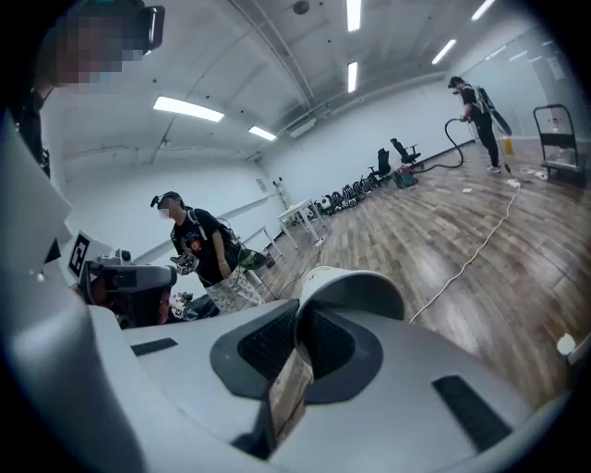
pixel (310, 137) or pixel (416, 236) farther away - Pixel (310, 137)
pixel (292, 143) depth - 4.7m
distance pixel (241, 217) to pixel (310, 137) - 3.7m
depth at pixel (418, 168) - 3.3m
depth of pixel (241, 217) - 3.8m
